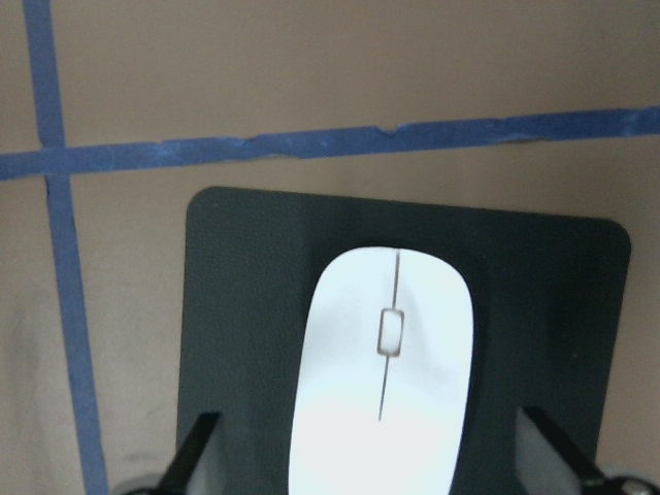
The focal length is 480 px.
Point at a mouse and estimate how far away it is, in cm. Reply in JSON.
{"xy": [386, 358], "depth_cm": 17.0}
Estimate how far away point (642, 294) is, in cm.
17.7
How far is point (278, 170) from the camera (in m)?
0.177
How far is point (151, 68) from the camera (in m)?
0.174
